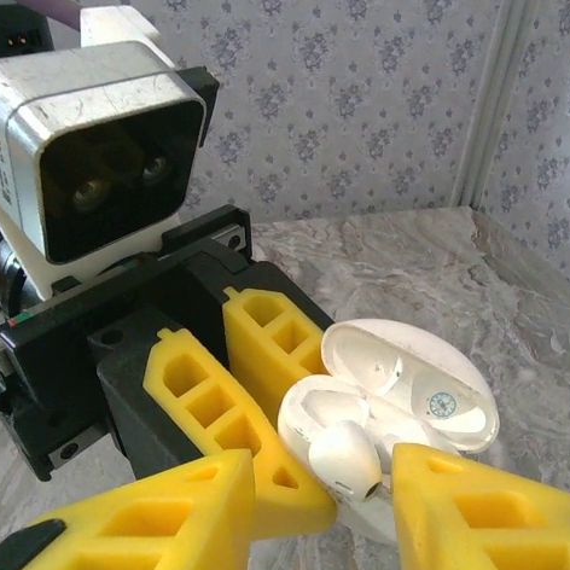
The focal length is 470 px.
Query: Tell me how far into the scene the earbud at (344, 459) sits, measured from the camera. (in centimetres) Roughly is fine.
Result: 10 centimetres
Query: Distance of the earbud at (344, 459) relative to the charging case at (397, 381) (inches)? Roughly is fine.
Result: 1 inch
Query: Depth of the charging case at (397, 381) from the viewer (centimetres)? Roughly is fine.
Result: 12 centimetres
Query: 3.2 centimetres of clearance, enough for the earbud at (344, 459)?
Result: Yes
